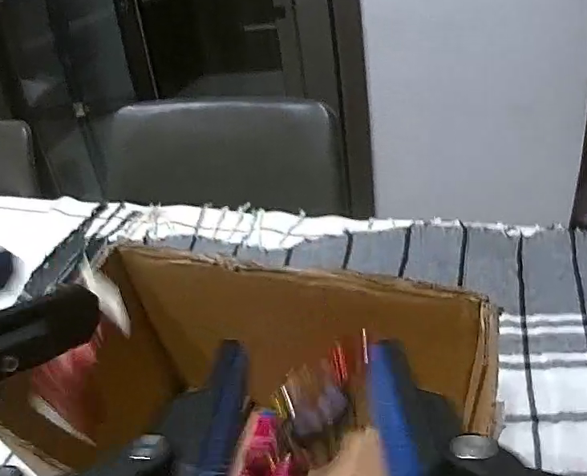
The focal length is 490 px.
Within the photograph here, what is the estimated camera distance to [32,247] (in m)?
0.617

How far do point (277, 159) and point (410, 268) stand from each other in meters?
0.236

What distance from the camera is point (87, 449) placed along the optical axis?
0.927 ft

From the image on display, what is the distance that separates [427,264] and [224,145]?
318mm

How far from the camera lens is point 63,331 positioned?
12.8cm

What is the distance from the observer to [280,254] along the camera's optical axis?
20.94 inches

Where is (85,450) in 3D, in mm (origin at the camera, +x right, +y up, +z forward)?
(-136, -139, 281)

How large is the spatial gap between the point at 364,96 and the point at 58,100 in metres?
1.216

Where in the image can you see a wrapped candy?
[321, 394]

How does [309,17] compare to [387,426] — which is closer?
[387,426]

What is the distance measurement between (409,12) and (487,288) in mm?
899

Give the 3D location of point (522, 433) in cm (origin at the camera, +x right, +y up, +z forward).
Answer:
(16.6, -14.5, 31.4)

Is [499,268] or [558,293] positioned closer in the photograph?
[558,293]

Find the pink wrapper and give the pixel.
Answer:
(266, 471)

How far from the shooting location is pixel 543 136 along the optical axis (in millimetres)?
1182

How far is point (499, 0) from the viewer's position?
101.0 cm

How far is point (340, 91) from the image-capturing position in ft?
4.284

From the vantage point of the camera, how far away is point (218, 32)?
3.250m

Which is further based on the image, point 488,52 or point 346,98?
point 346,98
